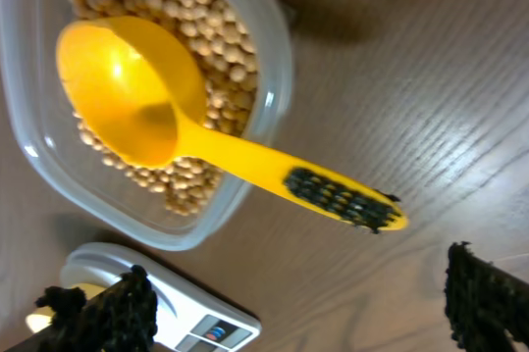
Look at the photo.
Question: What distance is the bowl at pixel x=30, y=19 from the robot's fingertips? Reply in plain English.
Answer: The distance from the fingertips to the bowl is 6.0in.

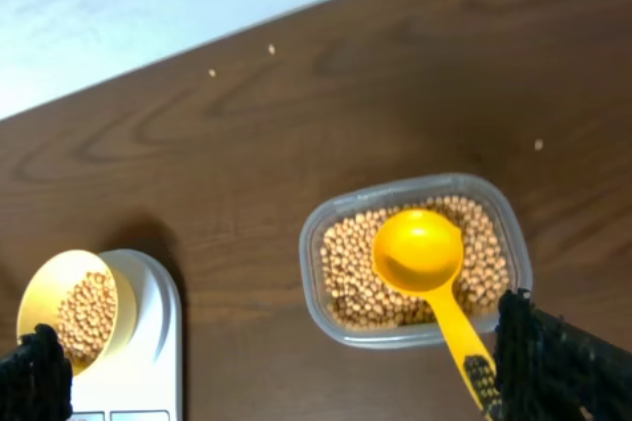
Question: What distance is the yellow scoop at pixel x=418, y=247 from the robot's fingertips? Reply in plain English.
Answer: The distance from the fingertips to the yellow scoop at pixel x=418, y=247 is 10.4in.

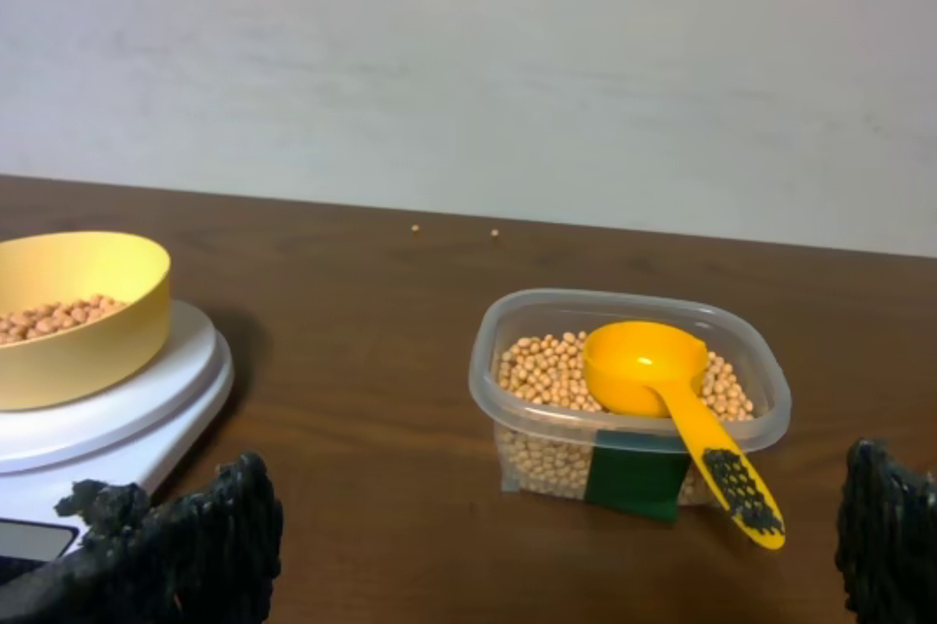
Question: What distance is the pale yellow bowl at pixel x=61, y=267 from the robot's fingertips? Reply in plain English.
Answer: The distance from the fingertips to the pale yellow bowl is 14.5in.

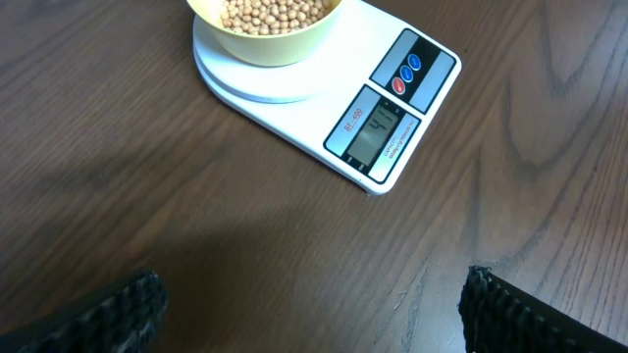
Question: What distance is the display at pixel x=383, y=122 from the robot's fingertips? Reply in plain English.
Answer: The distance from the fingertips to the display at pixel x=383, y=122 is 7.3in.

